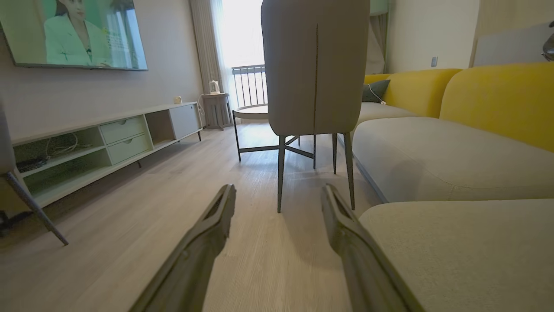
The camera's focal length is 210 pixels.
- Distance of the point at (509, 65) from the lens? I need it in inches.
= 43.8
- Estimate the camera's range to the point at (231, 300). I need it in inches.
= 26.8
- camera to the point at (374, 163) distance pls
I need it in inches.
= 45.6
- How far away from the viewer does the point at (434, 53) sit? I need it in inches.
= 86.4
- So how far is the point at (308, 120) from the point at (227, 287)? I need it in inches.
= 28.5
- How far would I have to move to get from the point at (509, 65) to the point at (374, 163) in a straight line? I need it in inches.
= 36.4
- Tell me the distance from the camera to the point at (308, 120). I need it in inches.
= 37.7
- How much distance separates the camera from the point at (141, 171)? I need it in inches.
= 76.7
